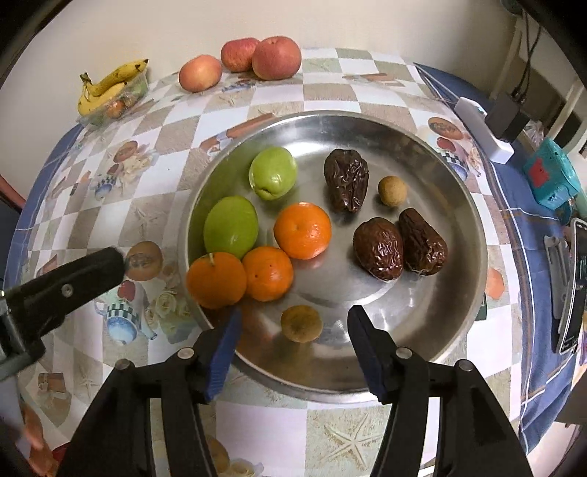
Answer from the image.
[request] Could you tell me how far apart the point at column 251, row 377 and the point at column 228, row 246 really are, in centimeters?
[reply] About 8.3 cm.
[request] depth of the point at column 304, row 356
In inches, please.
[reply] About 5.4 in.
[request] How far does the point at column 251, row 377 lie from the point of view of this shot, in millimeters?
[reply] About 112 mm.
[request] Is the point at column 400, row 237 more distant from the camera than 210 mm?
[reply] No.
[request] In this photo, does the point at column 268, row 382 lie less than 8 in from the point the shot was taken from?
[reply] Yes.
